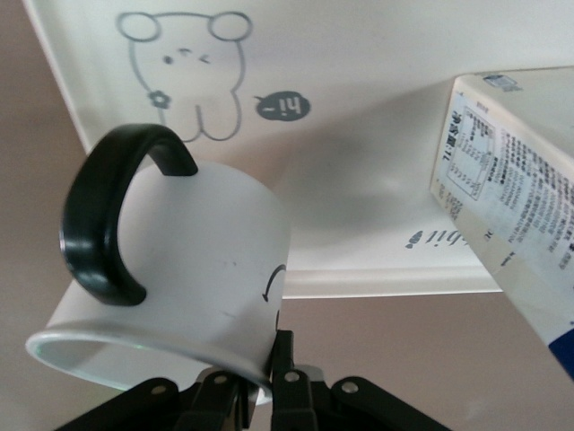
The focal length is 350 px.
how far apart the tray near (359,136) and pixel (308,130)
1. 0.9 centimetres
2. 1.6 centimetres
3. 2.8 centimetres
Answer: 3
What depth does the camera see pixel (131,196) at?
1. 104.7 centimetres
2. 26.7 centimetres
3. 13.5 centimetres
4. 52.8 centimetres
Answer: 3
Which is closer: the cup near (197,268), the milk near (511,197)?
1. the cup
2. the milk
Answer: 1
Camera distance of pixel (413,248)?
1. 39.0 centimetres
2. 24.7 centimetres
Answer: 2
